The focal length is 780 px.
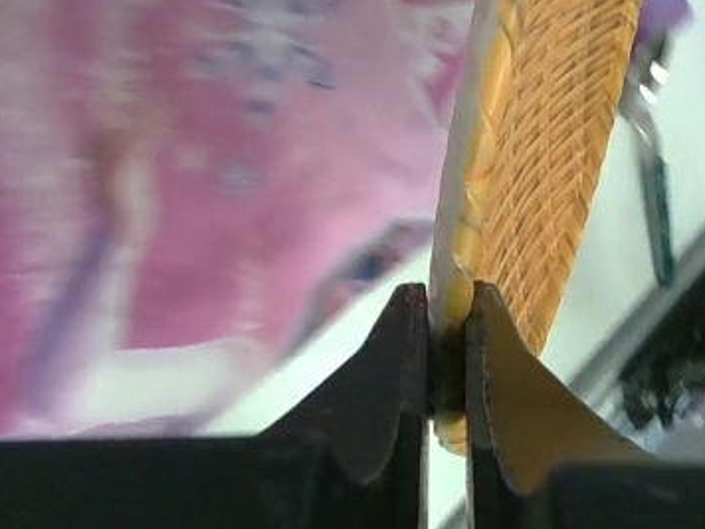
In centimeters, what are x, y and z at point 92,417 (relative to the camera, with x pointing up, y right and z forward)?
(-4.7, -8.1, 25.8)

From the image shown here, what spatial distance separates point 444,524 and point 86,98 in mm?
167

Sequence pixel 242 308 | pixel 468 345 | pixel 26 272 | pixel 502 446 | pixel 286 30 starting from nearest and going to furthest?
pixel 502 446 < pixel 468 345 < pixel 26 272 < pixel 286 30 < pixel 242 308

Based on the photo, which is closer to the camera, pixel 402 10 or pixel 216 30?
pixel 216 30

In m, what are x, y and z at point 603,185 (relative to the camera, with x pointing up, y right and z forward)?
(0.045, 0.143, 0.428)

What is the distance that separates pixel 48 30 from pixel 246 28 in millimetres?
61

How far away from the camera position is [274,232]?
0.281 m

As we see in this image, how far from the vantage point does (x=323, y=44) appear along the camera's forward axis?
0.270 meters

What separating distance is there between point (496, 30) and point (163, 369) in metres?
0.193

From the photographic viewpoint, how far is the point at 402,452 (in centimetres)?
7.3

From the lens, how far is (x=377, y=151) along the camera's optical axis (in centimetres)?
30.2

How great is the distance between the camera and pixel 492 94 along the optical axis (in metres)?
0.111

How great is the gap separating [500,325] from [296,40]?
0.174 m

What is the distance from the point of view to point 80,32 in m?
0.212

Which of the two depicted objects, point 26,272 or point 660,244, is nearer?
point 26,272

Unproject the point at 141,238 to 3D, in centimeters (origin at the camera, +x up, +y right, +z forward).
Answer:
(0.9, -6.5, 25.1)

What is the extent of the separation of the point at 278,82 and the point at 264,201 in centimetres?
4.2

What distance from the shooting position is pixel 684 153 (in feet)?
1.587

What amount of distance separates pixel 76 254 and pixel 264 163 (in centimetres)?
6.8

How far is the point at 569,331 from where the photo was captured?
0.460 metres

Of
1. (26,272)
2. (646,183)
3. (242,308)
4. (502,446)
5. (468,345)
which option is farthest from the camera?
(646,183)

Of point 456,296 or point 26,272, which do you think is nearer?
point 456,296

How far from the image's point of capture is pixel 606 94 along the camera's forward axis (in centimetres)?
22.5
